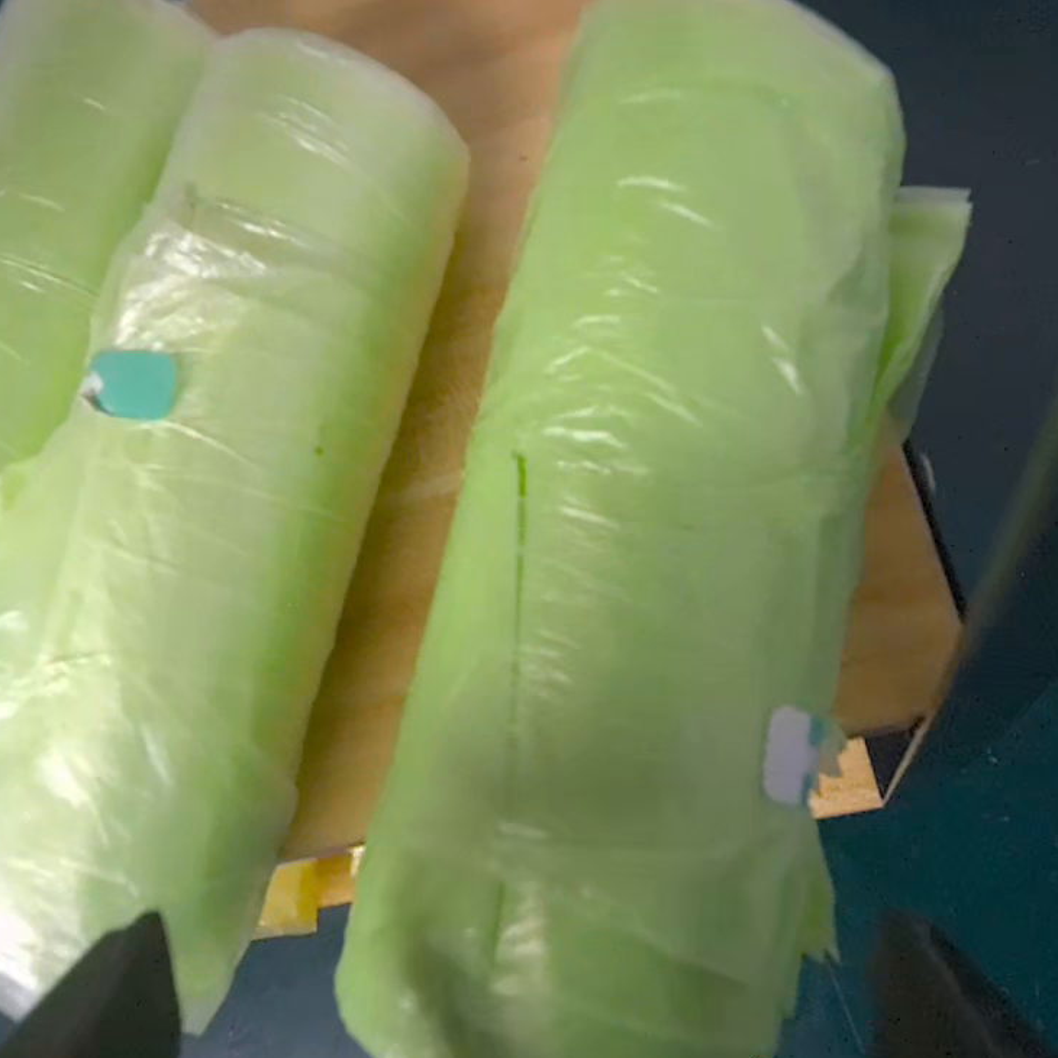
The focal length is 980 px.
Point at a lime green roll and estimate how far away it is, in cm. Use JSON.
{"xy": [99, 799], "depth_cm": 12.9}
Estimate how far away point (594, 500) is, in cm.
12.1
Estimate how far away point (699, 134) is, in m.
0.131
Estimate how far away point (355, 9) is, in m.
0.233
